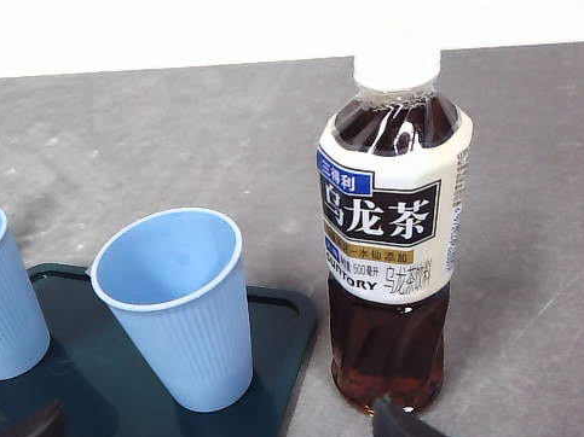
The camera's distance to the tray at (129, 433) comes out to 13.2 inches.
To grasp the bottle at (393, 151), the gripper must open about 2.1 inches.
